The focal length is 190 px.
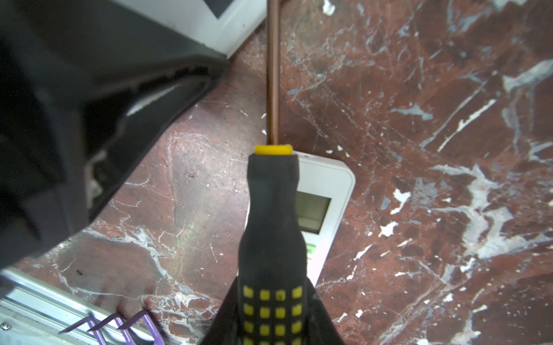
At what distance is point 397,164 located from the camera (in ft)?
0.38

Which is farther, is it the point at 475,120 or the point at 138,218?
the point at 138,218

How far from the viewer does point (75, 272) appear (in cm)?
17.3

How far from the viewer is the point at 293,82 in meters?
0.10

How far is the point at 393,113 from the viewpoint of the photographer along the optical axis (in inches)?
4.14

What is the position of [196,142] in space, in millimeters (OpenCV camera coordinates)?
(-44, -18, 120)

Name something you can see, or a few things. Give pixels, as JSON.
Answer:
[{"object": "screwdriver", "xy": [271, 239]}]

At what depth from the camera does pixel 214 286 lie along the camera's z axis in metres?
0.17

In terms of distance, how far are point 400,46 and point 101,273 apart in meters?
0.26

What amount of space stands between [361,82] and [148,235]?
17.3cm

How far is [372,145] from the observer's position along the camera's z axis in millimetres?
112

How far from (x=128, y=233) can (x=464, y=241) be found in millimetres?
241

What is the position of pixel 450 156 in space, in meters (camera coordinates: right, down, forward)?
(0.104, -0.009, 0.111)

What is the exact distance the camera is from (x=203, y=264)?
0.515 ft

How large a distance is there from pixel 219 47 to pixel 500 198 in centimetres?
17.8

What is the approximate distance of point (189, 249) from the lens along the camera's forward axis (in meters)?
0.15

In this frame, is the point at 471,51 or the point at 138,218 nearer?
the point at 471,51

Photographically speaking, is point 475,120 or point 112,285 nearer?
point 475,120
